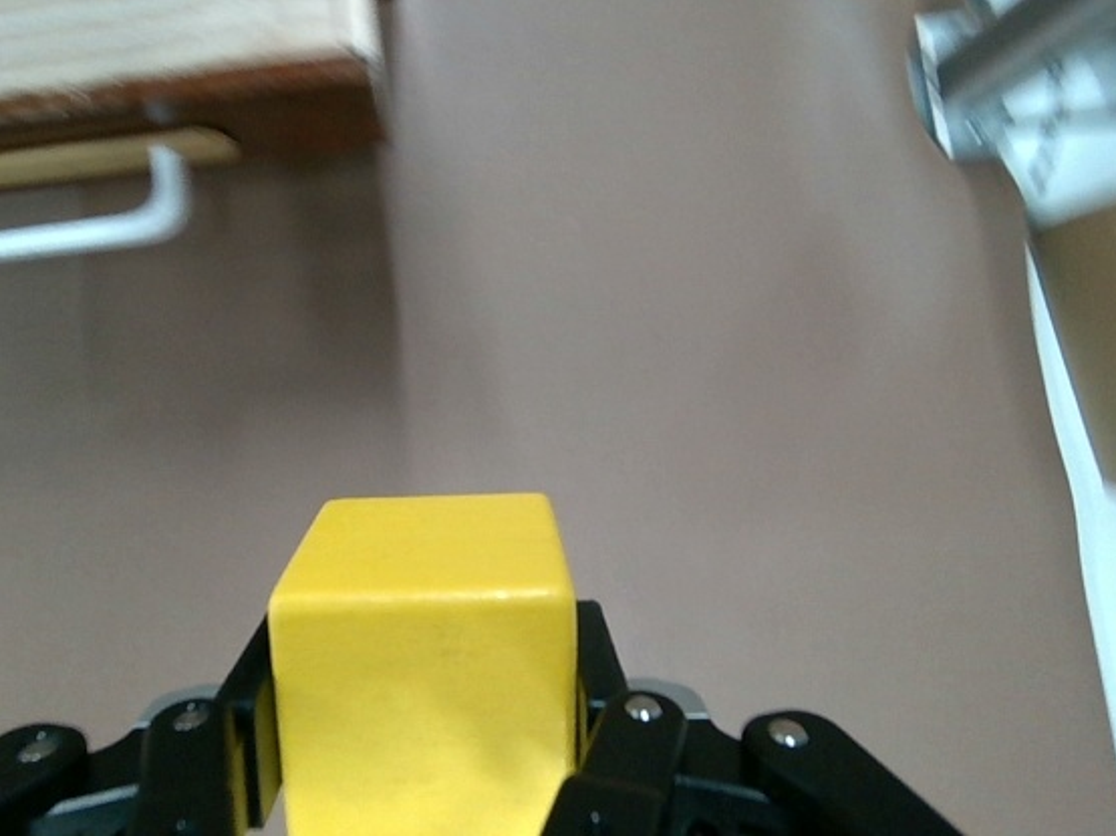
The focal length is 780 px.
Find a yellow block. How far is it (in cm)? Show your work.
Position in the image: (422, 615)
Edges: (274, 665), (575, 665)
Span in pixels = 575 − 274 = 301 px
Physical span ≈ 5.0 cm
Depth = focal length × physical span / span in pixels = 780 × 5.0 / 301 = 13.0 cm
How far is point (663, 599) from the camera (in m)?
0.421
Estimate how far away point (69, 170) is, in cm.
31.0
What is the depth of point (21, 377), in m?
0.418
